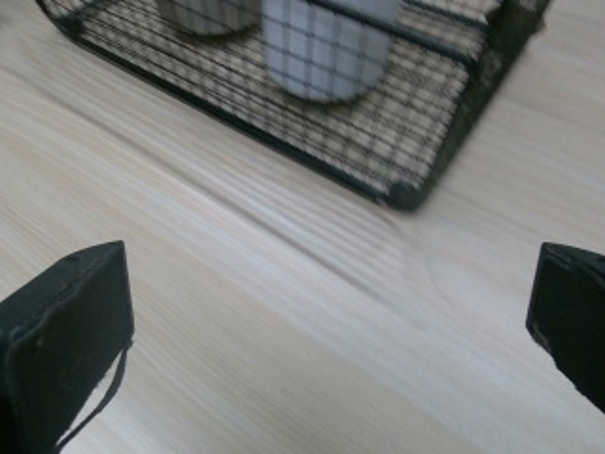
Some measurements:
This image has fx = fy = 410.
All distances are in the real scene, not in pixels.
How far do you reckon the spot at pixel [120, 44] is from the spot at pixel [392, 403]?
=> about 31.7 centimeters
How far do you reckon the spot at pixel [350, 178] is from the spot at pixel [297, 297]?
=> about 7.8 centimeters
How far do you reckon the spot at pixel [178, 116] is from the spot at pixel [407, 231]?
=> about 16.7 centimeters
Let me know the depth of the spot at pixel [297, 297].
=> about 20.4 centimeters
Report the depth value at the spot at pixel [407, 231].
=> about 22.8 centimeters
Compare the depth of the spot at pixel [392, 403] and the spot at pixel [350, 178]; which is closer to the camera?
=> the spot at pixel [392, 403]
Tell me which of the spot at pixel [120, 44] and the spot at pixel [178, 116] sits nearer to the lens.
=> the spot at pixel [178, 116]
